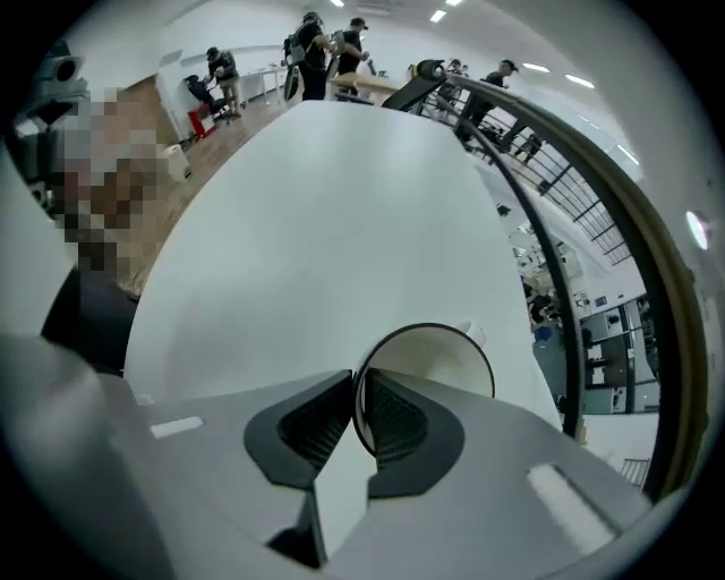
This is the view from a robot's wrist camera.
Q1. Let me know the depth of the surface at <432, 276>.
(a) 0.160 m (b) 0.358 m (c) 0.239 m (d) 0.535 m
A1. (c)

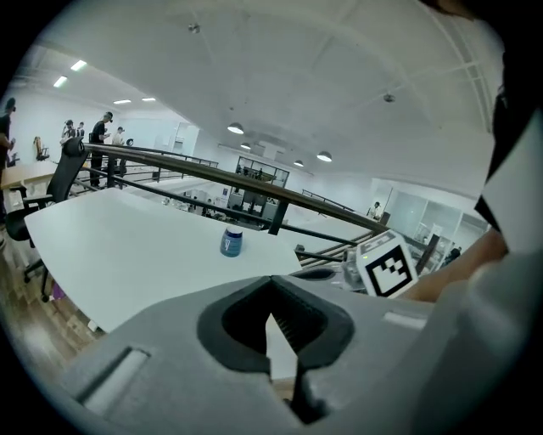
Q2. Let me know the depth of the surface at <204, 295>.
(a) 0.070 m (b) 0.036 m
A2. (a)

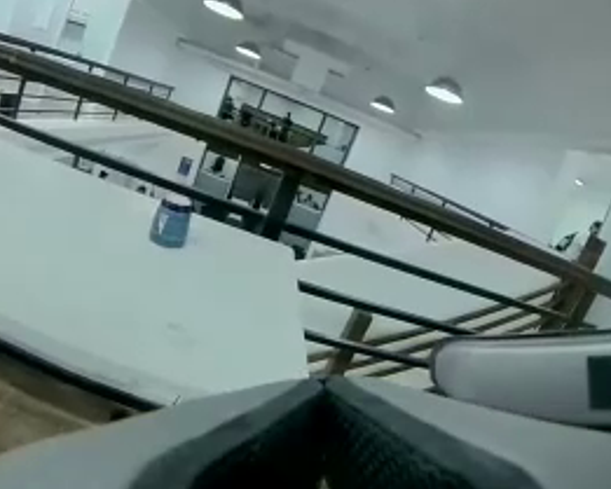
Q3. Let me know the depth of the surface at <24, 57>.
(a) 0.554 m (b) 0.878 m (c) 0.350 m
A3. (b)

